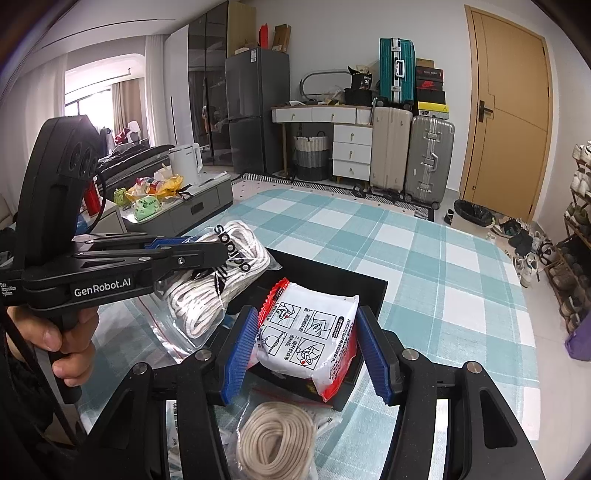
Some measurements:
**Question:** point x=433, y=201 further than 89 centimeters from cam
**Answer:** yes

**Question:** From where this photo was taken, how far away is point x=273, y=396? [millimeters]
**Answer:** approx. 187 millimeters

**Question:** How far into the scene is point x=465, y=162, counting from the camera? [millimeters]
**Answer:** approx. 1635 millimeters

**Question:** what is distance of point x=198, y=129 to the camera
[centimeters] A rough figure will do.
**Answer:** approx. 249 centimeters

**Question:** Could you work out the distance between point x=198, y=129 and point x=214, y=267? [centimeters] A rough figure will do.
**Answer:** approx. 323 centimeters

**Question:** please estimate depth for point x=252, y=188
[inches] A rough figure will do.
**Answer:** approx. 78 inches

